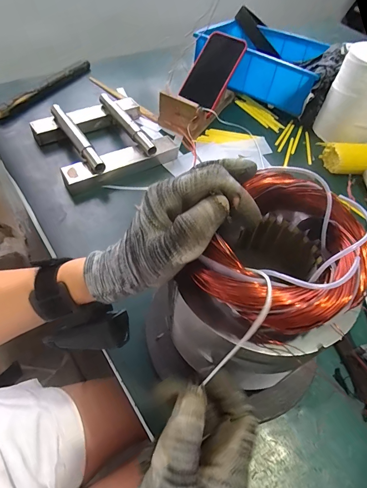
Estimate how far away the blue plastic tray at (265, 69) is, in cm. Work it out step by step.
Endpoints: (194, 37), (318, 78)
True size ≈ 29.2 cm
Apparent size = √((318 - 194)² + (78 - 37)²) = 131 px
Focal length ≈ 320 px
Distance from the camera = focal length × true size / apparent size = 320 × 29.2 / 131 = 71.3 cm
